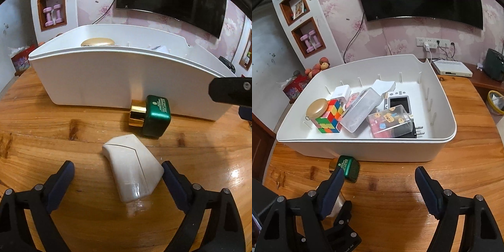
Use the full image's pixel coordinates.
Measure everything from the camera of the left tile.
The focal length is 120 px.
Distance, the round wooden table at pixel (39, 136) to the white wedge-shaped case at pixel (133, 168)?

about 122 millimeters

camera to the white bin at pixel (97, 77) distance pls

about 113 millimeters

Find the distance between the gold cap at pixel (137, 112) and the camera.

about 119 millimeters

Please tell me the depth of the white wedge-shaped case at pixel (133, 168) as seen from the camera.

about 91 millimeters

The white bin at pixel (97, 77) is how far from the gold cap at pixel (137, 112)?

about 55 millimeters

